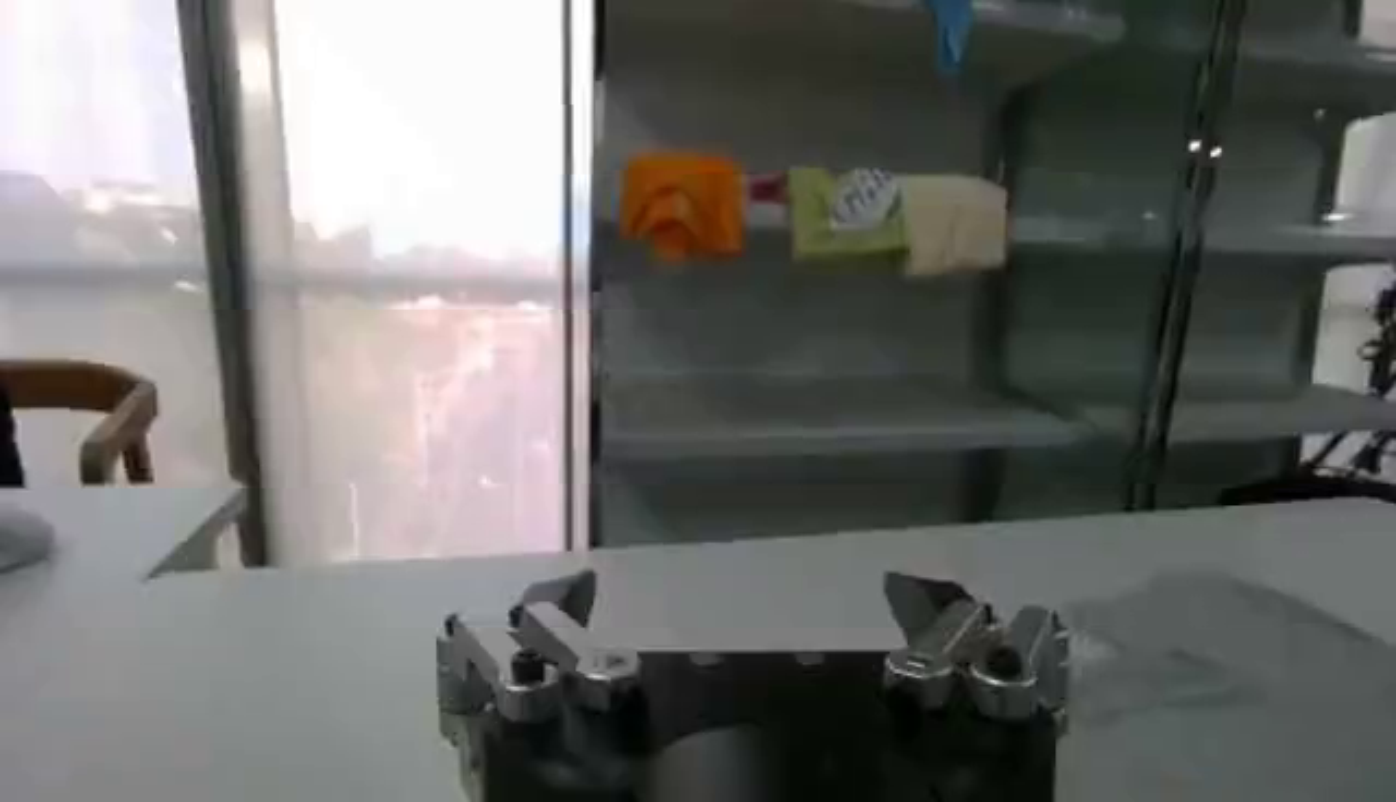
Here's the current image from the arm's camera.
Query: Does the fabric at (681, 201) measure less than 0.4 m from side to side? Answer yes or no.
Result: yes
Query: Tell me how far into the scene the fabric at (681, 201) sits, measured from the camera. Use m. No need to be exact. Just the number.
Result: 1.05
